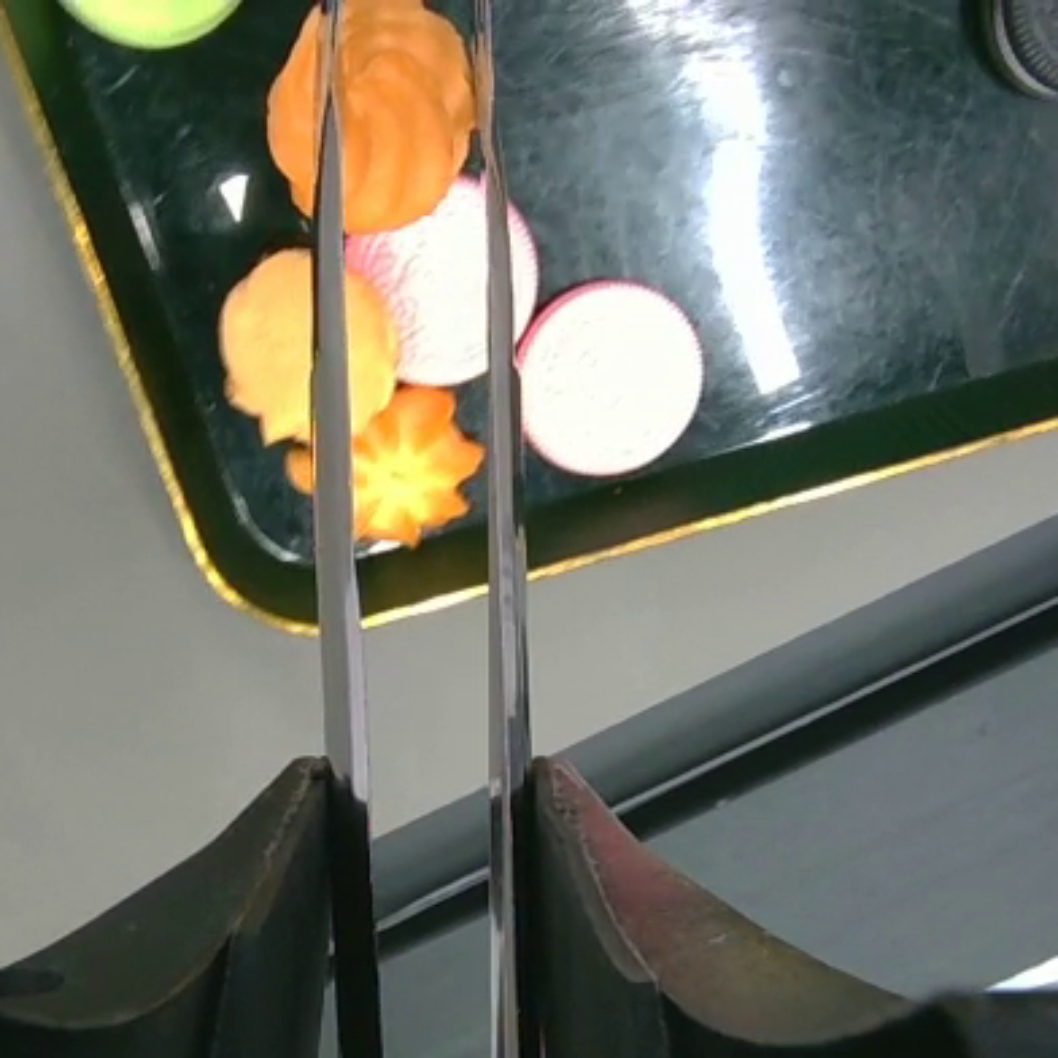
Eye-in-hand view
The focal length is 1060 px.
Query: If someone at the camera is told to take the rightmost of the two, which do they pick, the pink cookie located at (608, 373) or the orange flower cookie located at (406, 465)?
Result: The pink cookie
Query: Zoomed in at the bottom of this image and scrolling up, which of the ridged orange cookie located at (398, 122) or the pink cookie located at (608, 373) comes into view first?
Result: The pink cookie
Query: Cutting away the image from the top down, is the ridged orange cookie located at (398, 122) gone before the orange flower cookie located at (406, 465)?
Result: Yes
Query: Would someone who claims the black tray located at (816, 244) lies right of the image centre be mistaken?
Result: No
